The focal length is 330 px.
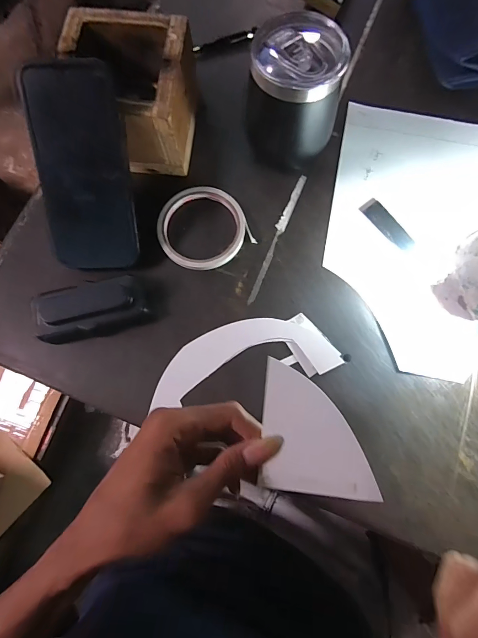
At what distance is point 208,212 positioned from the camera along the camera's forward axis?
14.26 inches

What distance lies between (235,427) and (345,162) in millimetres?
315

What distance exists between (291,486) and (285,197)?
0.286m

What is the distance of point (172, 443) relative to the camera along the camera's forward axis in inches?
8.21

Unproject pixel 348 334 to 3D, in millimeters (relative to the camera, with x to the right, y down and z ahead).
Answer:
(109, 16, 327)

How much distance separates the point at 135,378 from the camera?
32.5cm

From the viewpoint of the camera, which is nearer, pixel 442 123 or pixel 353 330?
pixel 353 330

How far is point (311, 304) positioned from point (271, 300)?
40 millimetres

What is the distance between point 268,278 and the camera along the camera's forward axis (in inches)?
13.55

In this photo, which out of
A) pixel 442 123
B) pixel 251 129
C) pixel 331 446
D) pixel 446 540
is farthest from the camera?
pixel 442 123

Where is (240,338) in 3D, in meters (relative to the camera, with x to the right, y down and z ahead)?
(0.002, 0.019, 0.329)

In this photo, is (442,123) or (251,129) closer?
(251,129)

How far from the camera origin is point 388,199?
0.358 metres

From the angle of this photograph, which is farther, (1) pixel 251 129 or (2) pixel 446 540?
(1) pixel 251 129

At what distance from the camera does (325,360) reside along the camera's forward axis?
1.043ft

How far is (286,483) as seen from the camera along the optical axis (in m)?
0.230

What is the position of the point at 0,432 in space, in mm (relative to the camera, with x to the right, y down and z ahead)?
(-667, 317, 948)

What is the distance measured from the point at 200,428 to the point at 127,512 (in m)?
0.062

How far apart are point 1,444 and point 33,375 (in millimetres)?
813

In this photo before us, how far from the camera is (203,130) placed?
394 millimetres

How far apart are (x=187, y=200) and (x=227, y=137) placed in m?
0.097

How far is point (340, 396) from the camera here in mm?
313

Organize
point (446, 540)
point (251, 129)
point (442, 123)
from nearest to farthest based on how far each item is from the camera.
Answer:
point (446, 540)
point (251, 129)
point (442, 123)
